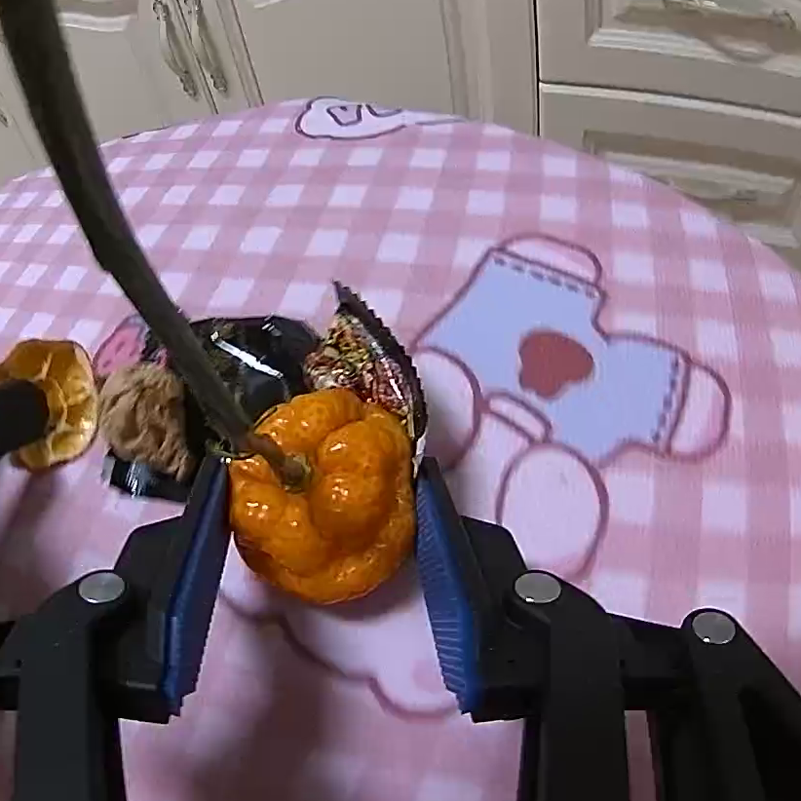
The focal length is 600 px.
Question: Tell me how wide the pumpkin at (329,540) is. In millimetres, please. Leave out the unit.
Answer: 35

Question: Find the distance between the pumpkin at (329,540) and the camera. In millimetres, please. Leave out the unit.
Answer: 106

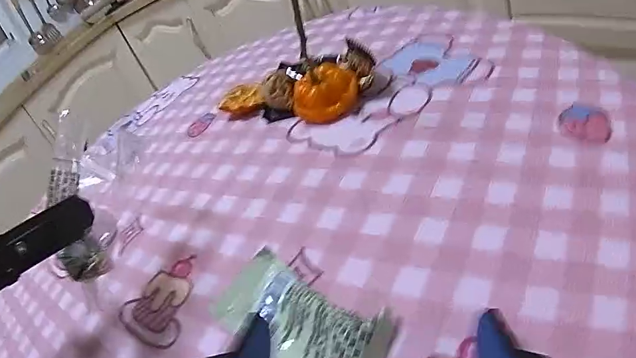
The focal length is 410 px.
Question: Find the distance between the pumpkin at (328,93) and the camera. In millimetres, please. Leave out the unit.
Answer: 239

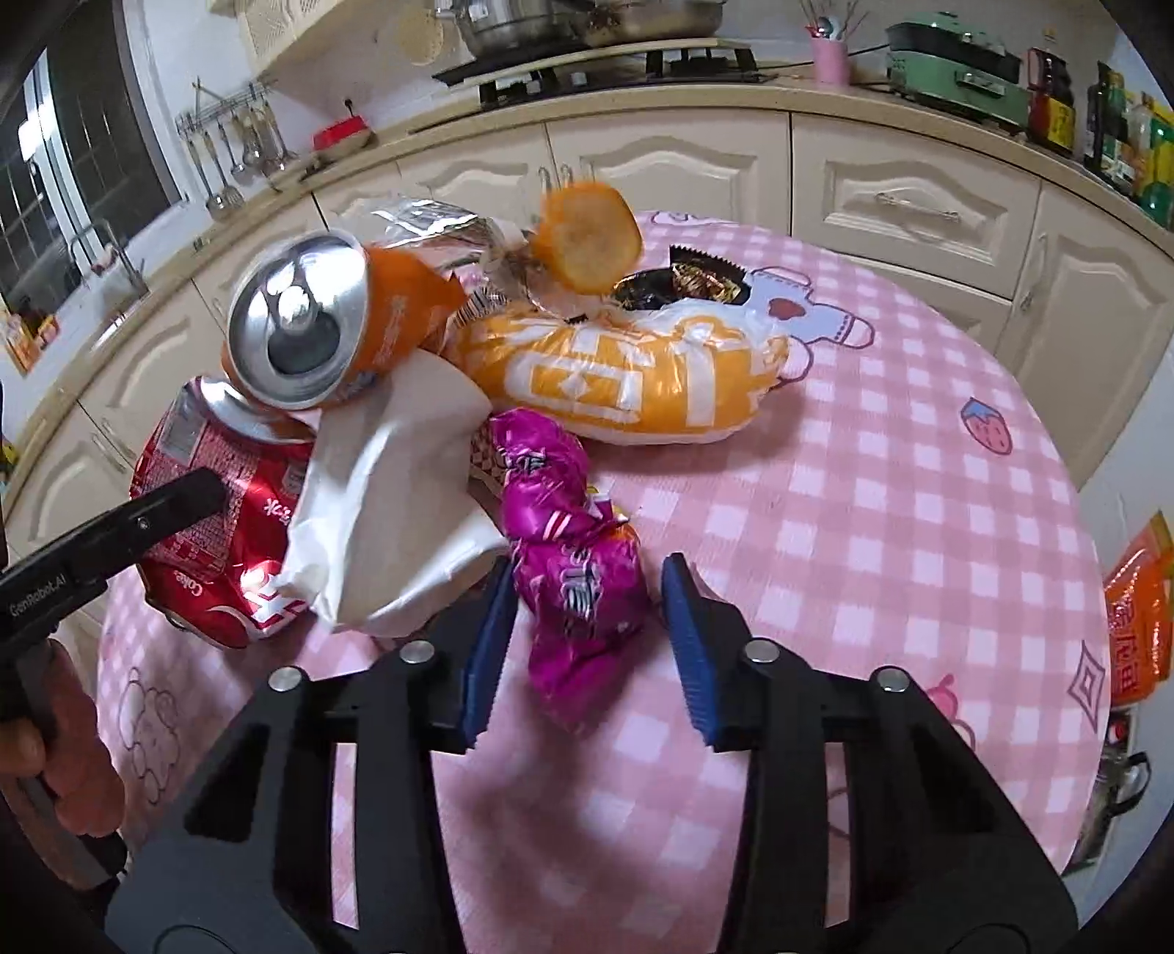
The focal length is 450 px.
Question: Find the distance between the napkin and the camera. In millimetres, please. Leave out the unit.
Answer: 115

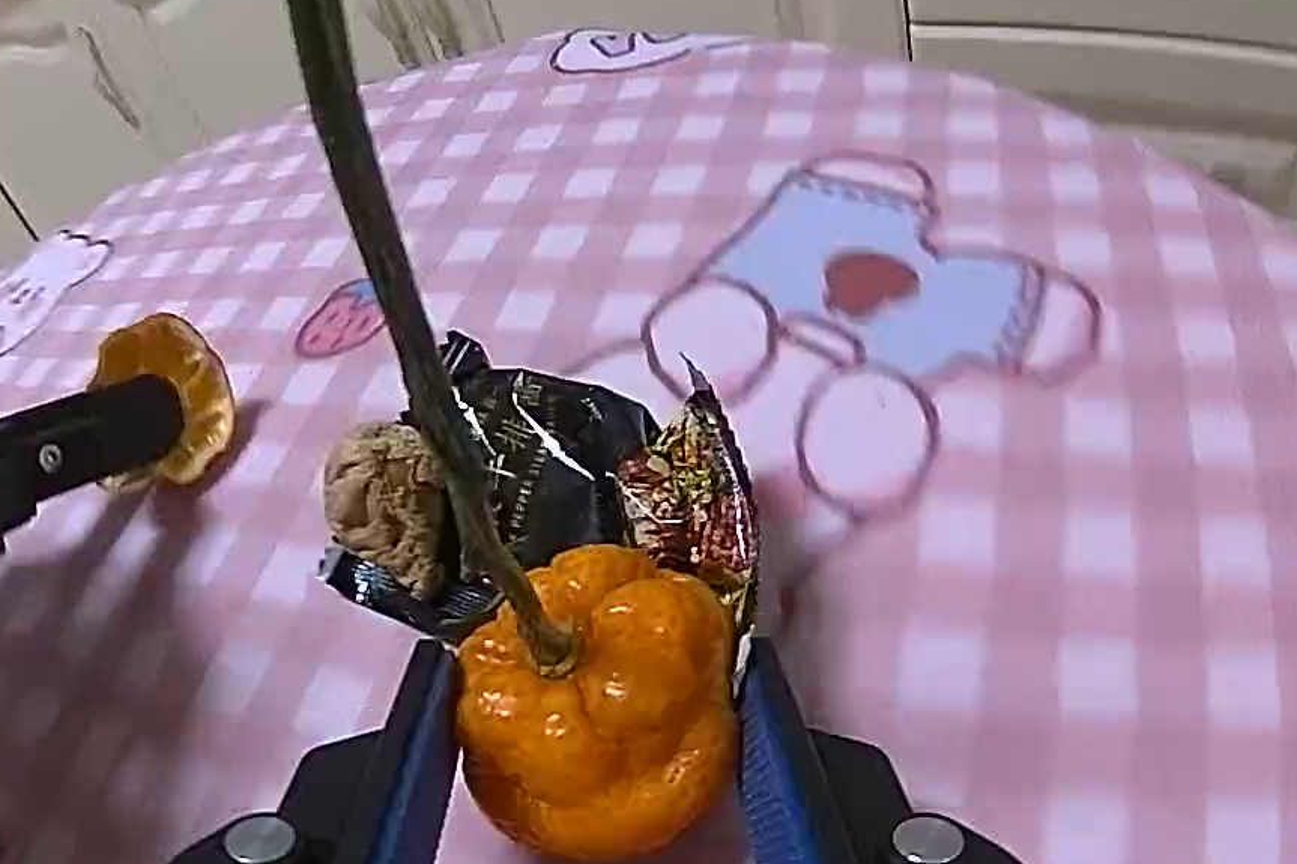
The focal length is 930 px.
Question: Find the distance between the pumpkin at (601,759) and the camera. In millimetres, please. Leave out the unit.
Answer: 106

